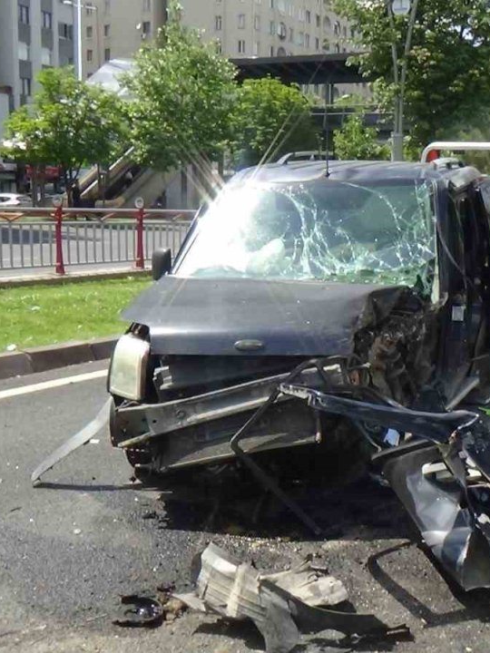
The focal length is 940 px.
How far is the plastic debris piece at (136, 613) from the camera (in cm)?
373.6
